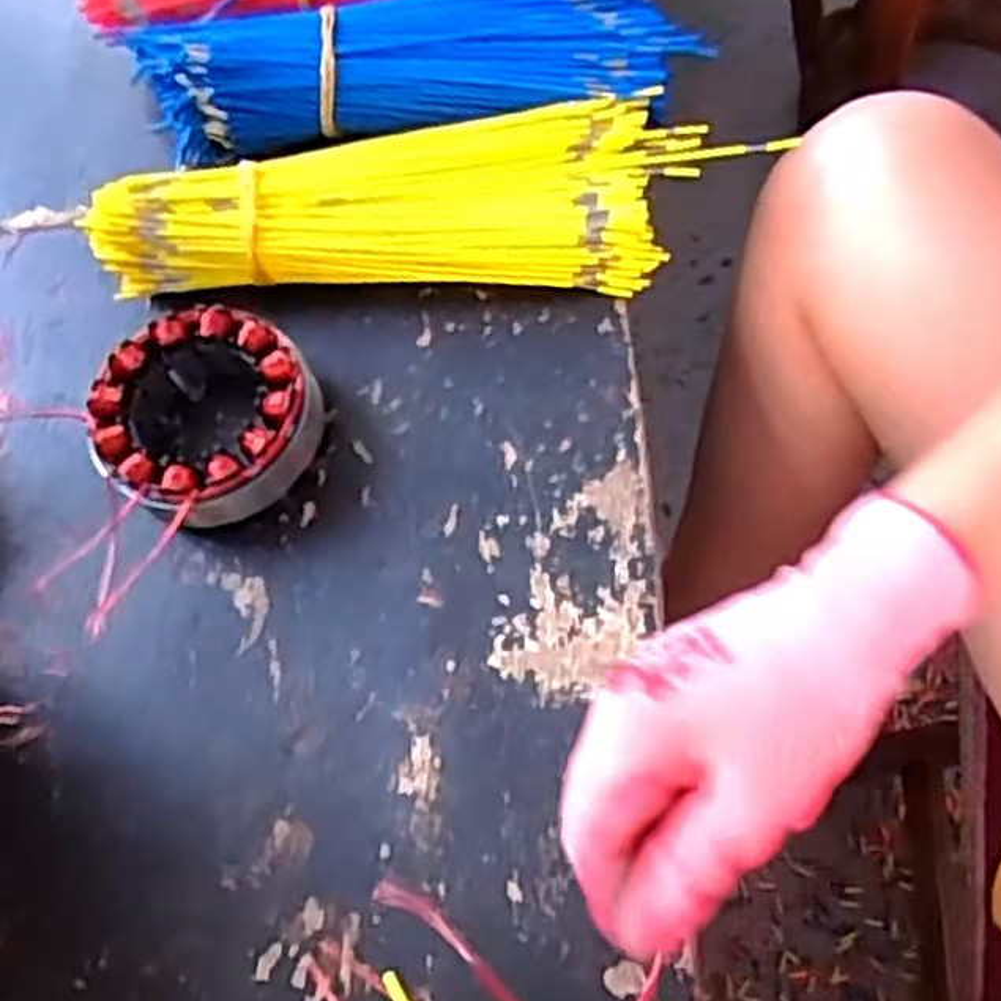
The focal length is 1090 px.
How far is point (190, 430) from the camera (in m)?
0.431
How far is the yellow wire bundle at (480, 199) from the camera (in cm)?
49.0
